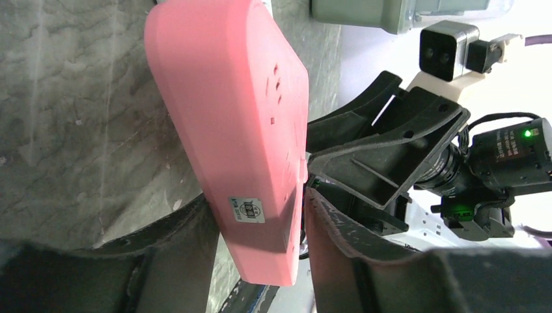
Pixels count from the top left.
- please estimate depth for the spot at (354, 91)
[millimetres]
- I'd say 658 mm.
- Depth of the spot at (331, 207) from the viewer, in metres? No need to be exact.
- Roughly 0.11 m from the viewpoint.
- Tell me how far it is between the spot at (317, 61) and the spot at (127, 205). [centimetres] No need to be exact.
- Straight line: 36 cm.
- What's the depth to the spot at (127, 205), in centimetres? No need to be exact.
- Maybe 14 cm.
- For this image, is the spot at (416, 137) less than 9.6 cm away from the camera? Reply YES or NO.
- NO.
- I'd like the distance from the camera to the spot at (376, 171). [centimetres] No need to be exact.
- Roughly 22 cm from the viewpoint.
